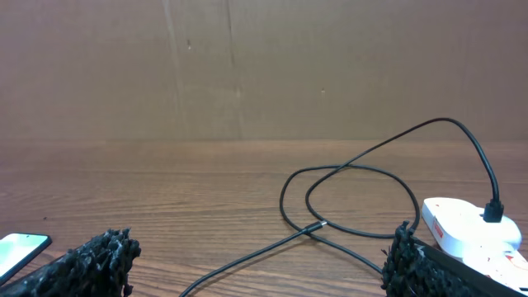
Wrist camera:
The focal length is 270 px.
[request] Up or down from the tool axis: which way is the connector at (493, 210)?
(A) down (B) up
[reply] (A)
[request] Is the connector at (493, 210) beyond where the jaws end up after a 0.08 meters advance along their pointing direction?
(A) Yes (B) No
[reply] (A)
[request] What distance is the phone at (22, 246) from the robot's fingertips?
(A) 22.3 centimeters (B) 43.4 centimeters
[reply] (B)
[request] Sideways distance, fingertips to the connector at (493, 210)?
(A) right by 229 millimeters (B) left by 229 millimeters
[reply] (A)
